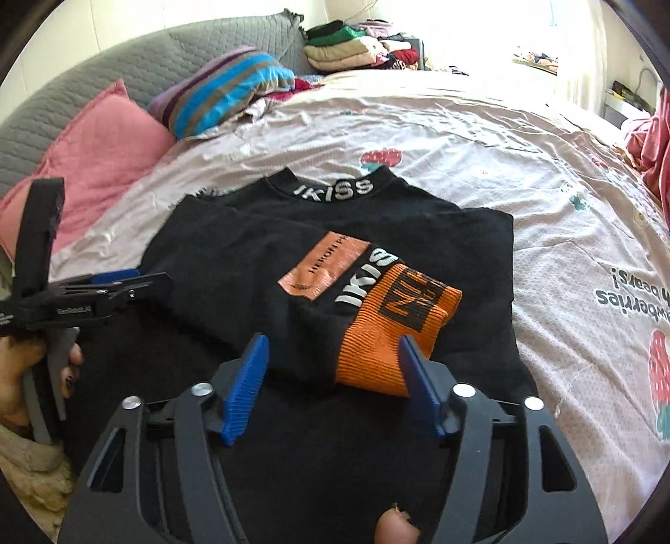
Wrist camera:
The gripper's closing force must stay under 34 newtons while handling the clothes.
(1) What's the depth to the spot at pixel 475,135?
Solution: 35.2 centimetres.
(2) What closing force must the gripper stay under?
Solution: The gripper must stay under 34 newtons.
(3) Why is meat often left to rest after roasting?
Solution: So it keeps more of its juices when cut.
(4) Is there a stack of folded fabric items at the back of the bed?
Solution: Yes, a pile of folded fabric items sits at the far side of the bed.
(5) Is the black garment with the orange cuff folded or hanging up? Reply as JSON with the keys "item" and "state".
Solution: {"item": "black garment", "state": "folded"}
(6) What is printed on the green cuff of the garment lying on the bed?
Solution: The cuff is orange, not green; it has a dark printed patch.
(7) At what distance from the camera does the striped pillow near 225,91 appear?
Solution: 63.0 centimetres.
